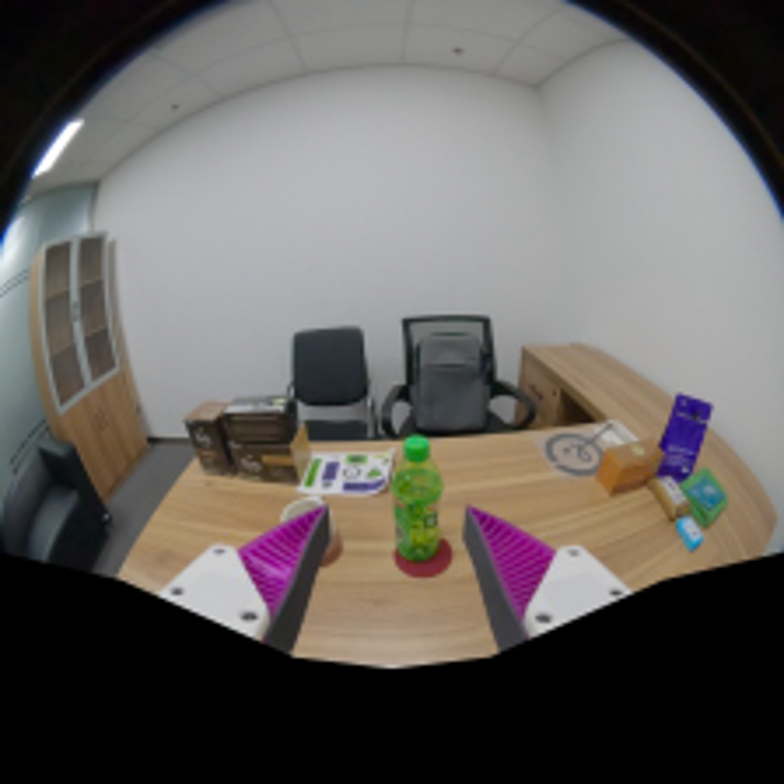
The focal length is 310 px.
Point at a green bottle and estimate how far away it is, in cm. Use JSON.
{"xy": [418, 512], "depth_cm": 36.0}
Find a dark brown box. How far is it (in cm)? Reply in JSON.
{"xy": [246, 435], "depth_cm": 54.1}
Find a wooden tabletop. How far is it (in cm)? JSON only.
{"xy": [211, 519], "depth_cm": 47.1}
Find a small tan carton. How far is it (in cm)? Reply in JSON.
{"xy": [624, 460], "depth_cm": 44.3}
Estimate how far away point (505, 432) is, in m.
1.24
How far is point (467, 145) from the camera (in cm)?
129.2
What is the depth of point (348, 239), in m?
1.52
